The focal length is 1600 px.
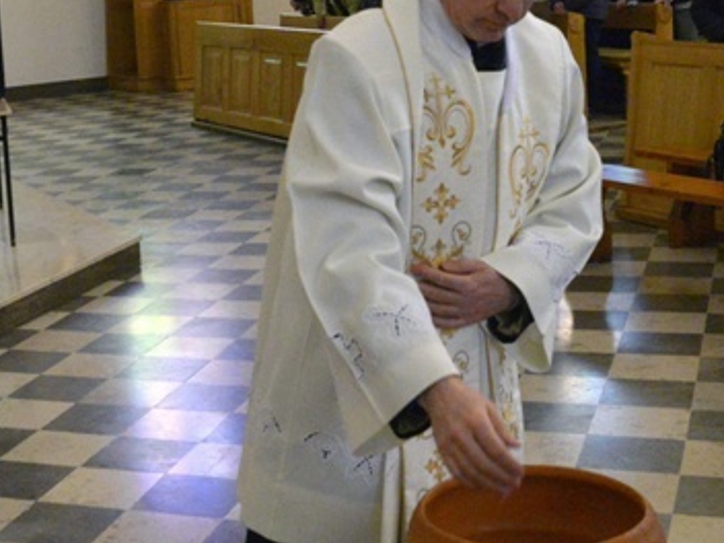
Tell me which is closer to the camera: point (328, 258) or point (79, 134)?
point (328, 258)

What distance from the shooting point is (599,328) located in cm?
652

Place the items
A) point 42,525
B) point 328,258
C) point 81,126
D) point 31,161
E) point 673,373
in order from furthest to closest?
point 81,126 > point 31,161 > point 673,373 > point 42,525 > point 328,258

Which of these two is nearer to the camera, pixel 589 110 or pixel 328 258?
pixel 328 258

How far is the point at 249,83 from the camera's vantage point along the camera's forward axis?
42.1ft

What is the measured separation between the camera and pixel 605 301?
6.95 meters

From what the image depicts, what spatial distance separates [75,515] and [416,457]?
8.13ft

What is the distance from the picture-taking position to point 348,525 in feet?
8.05

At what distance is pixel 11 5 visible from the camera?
16.6 metres

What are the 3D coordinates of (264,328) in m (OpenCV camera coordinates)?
(-0.15, 0.09, 2.45)

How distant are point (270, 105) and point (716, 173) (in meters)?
5.48

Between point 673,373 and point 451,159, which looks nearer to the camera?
point 451,159

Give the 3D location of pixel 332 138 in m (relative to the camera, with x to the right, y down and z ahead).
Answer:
(-0.04, -0.19, 2.28)

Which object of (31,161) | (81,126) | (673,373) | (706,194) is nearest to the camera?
(673,373)

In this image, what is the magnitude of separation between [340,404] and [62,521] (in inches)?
105

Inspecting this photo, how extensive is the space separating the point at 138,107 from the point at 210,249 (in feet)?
23.7

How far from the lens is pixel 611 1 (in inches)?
527

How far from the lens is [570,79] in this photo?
102 inches

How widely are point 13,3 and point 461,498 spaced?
50.5 feet

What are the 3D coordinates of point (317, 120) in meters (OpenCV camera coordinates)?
(-0.06, -0.22, 2.30)

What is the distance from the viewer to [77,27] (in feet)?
56.1

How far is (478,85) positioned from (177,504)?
2.65m

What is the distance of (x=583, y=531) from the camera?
197 cm
